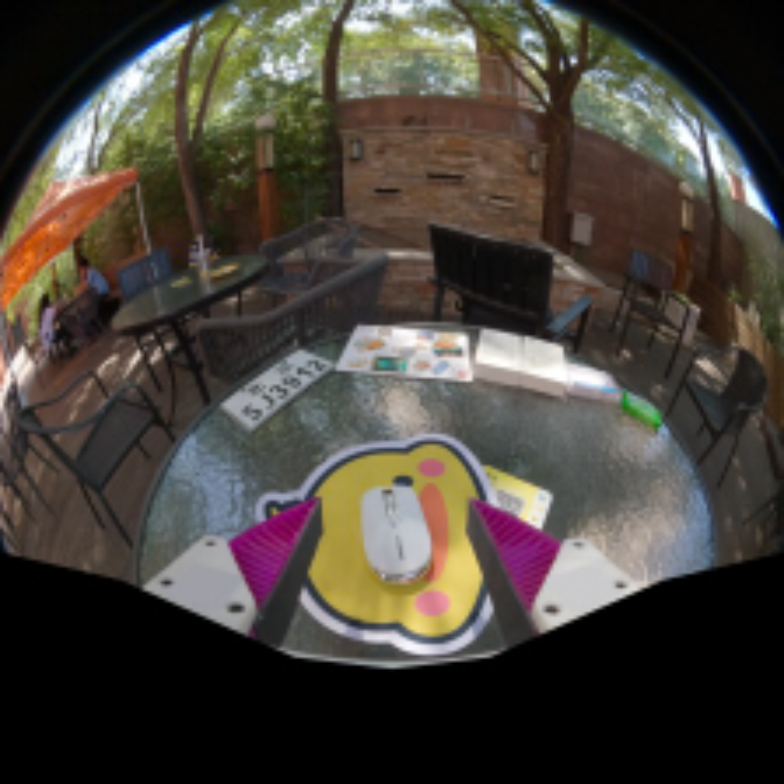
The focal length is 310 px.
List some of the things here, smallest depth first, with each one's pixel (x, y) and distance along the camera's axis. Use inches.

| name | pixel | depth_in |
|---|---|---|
| yellow cartoon mouse pad | [446, 610] | 7.9 |
| white computer mouse | [397, 533] | 9.3 |
| round glass patio table | [628, 488] | 11.1 |
| yellow card | [519, 498] | 11.4 |
| green plastic object | [635, 407] | 14.7 |
| white open book | [505, 358] | 17.7 |
| dark wicker bench | [250, 323] | 27.0 |
| round glass patio table | [173, 299] | 34.8 |
| dark wicker bench | [498, 281] | 35.5 |
| black metal chair | [320, 239] | 92.5 |

